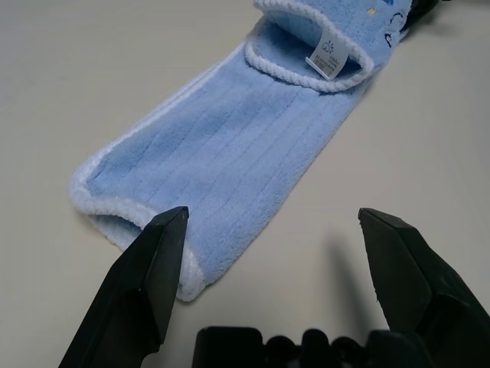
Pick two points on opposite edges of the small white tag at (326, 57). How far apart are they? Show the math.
True size ≈ 1.9 cm
Endpoints: (319, 72), (337, 39)
Size in pixels = √((337 - 319)² + (72 - 39)²) = 38 px
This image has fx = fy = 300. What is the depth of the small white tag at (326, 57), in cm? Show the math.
Distance from the camera = focal length · true size / size in pixels = 300 · 1.9 / 38 = 15.0 cm
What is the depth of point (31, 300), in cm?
11.4
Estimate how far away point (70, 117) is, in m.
0.17
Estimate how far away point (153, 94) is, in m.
0.17
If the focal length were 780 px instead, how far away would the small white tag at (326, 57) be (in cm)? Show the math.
Distance from the camera = focal length · true size / size in pixels = 780 · 1.9 / 38 = 39.0 cm
